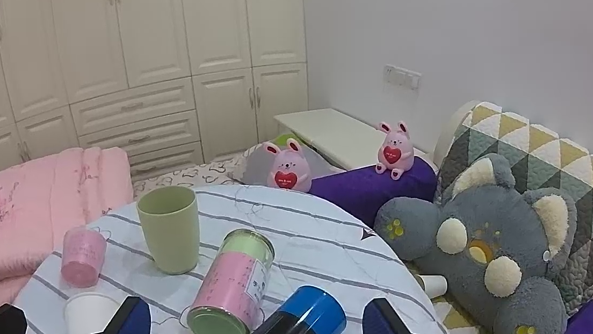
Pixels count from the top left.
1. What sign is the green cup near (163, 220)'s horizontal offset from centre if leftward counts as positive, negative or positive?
Positive.
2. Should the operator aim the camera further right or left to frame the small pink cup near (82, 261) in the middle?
Left.
